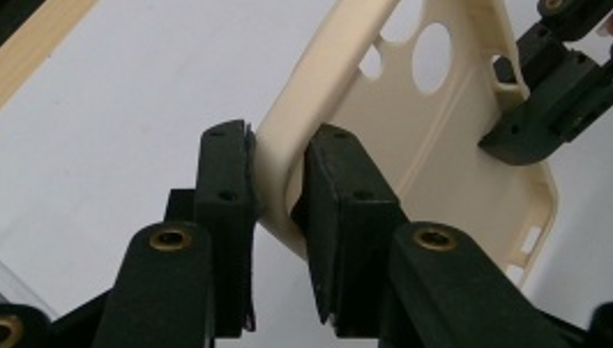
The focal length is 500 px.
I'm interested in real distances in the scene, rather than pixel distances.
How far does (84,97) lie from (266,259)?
20.9 cm

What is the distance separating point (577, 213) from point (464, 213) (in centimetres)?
12.1

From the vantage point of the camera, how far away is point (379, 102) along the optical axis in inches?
5.02

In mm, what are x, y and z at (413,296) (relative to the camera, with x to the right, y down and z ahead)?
(14, 17, 71)

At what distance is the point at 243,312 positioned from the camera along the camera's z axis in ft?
0.282

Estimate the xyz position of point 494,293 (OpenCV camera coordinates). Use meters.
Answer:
(0.023, 0.015, 0.066)

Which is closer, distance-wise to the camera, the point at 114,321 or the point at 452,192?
the point at 114,321

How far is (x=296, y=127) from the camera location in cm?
10.0

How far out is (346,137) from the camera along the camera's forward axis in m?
0.102

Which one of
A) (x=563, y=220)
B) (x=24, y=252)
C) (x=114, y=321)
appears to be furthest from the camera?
(x=24, y=252)

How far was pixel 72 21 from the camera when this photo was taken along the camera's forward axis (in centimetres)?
45.6

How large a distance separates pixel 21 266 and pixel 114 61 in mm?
178

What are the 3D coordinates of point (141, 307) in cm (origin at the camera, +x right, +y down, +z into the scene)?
(-2.0, 1.7, 6.0)

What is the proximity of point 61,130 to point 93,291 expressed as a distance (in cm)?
14.1

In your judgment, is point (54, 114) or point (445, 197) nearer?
point (445, 197)

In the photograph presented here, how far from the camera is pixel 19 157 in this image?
0.359 metres

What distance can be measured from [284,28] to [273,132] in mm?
293

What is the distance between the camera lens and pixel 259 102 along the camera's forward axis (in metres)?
0.345

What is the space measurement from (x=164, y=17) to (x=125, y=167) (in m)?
0.146

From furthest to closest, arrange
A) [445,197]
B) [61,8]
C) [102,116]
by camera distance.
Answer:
[61,8]
[102,116]
[445,197]

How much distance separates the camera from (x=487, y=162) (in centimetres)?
18.3

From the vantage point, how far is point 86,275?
0.980 feet

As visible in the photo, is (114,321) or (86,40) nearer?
(114,321)
